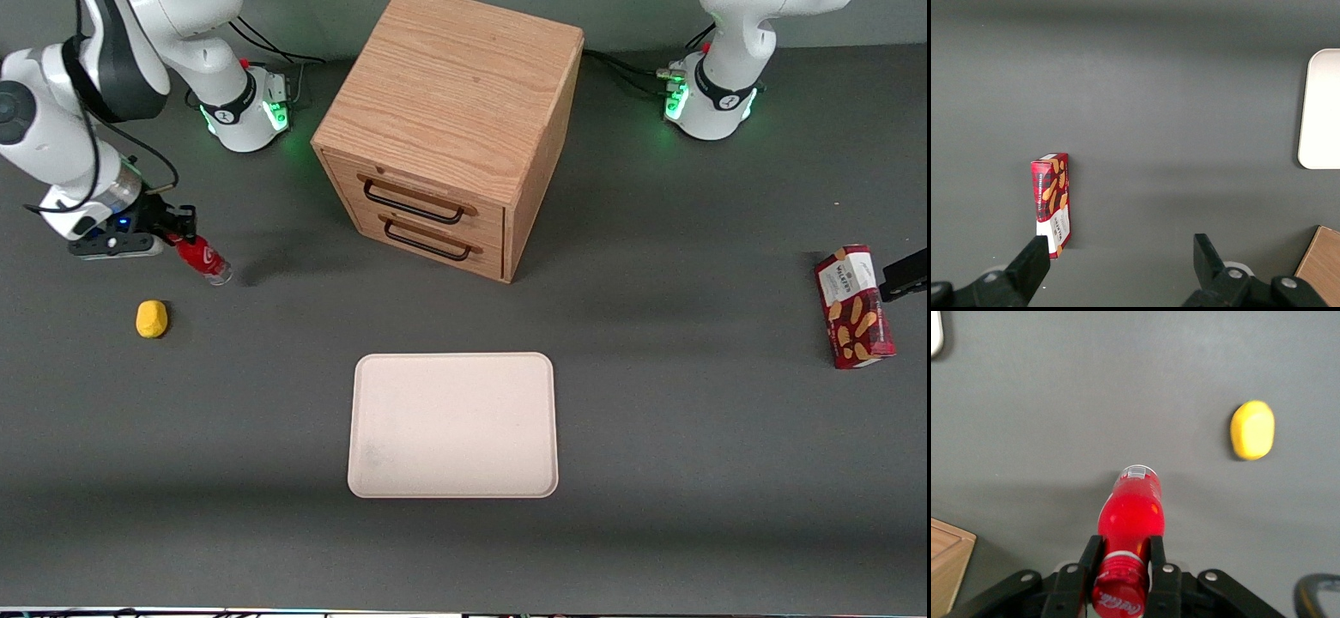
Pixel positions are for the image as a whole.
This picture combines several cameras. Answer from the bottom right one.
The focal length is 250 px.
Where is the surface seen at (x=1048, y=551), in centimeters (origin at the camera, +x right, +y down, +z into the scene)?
(-14.8, 14.3, 40.3)

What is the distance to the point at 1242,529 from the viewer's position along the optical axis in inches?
15.70

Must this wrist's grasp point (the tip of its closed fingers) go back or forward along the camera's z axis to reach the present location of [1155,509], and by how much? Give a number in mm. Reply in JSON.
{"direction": "forward", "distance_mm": 19}

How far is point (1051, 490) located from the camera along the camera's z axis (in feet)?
1.25

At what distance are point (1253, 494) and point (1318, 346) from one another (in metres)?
0.23

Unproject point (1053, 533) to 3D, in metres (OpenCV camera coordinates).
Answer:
(-0.138, 0.111, 0.396)

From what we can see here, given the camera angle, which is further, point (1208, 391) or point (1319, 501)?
point (1319, 501)

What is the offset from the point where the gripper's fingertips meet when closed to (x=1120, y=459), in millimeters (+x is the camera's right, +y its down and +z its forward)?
(-17, -61, 218)

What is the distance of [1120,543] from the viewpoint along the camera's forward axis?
0.14 metres

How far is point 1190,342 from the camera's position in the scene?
34.1 centimetres

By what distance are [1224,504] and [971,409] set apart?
40.7 cm

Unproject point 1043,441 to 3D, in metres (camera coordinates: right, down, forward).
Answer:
(-0.142, -0.035, 0.366)

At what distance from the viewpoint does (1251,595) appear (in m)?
0.09

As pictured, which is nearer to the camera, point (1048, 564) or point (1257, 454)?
point (1257, 454)

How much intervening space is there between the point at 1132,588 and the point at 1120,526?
43 mm

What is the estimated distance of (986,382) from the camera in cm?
34.8

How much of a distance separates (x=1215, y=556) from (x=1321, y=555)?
180 millimetres

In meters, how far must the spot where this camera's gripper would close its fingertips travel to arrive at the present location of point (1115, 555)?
0.03

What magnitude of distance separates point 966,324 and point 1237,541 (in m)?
0.51

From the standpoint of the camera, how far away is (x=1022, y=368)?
13.57 inches

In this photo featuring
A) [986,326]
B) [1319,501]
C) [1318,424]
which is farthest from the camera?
[1319,501]

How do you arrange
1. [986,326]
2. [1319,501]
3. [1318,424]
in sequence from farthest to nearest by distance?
1. [1319,501]
2. [1318,424]
3. [986,326]

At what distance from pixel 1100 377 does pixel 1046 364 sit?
3.04 inches

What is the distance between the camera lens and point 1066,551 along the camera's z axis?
0.40 meters

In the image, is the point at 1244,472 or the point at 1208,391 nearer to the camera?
the point at 1208,391

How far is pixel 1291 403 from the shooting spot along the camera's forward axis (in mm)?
359

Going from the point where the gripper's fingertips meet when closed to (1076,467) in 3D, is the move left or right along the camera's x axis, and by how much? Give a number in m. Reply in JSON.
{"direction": "left", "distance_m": 0.084}
